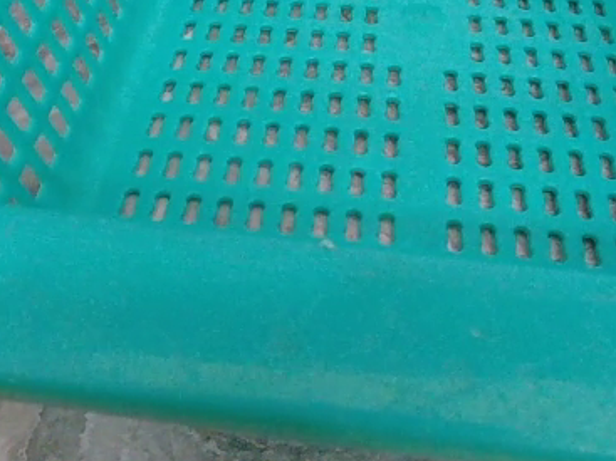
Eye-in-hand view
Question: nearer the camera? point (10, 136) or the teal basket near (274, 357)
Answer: The teal basket near (274, 357)

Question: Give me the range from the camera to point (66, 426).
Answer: 151 mm

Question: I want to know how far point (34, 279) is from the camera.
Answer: 62 mm

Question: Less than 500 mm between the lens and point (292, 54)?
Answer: Yes

